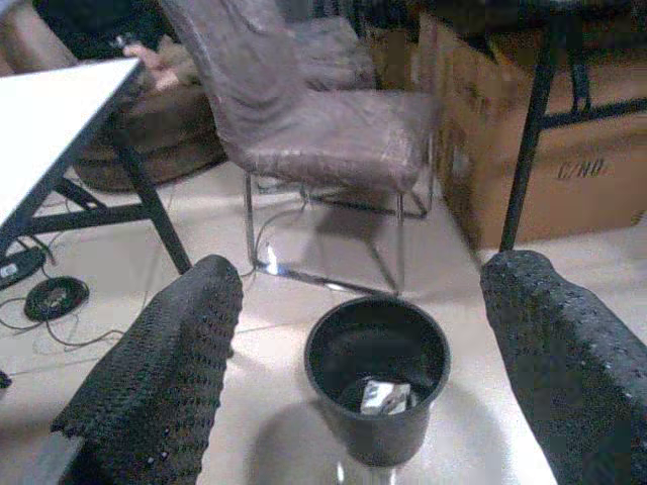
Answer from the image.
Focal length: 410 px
closer: the spot at x=110, y=217 or the spot at x=433, y=23 ... spot at x=110, y=217
distant one of the spot at x=502, y=202, the trash at x=384, y=396 ... spot at x=502, y=202
Distance (the spot at x=433, y=23, the trash at x=384, y=396) (inches) ... 40.3
Euclidean distance the spot at x=110, y=217 to the spot at x=556, y=444 (inches) ... 29.6
the spot at x=297, y=91 range from camera (inches) ... 41.9
the spot at x=77, y=193 to the spot at x=483, y=169 straight line (inches) ... 33.4
